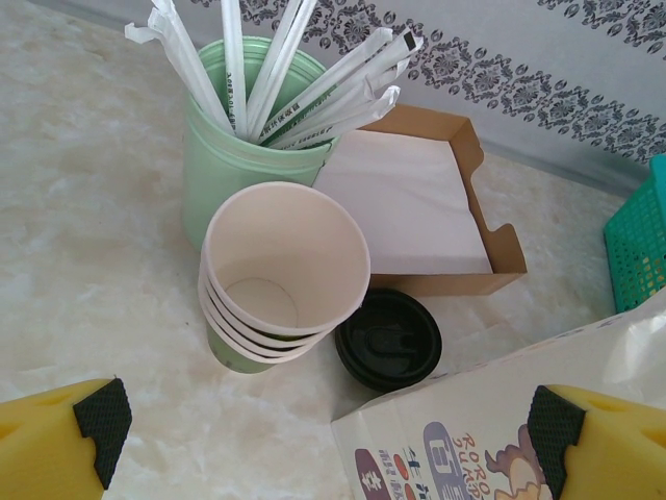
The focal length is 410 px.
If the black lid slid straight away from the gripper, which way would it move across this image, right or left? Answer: Right.
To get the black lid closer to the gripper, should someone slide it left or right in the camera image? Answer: Left.
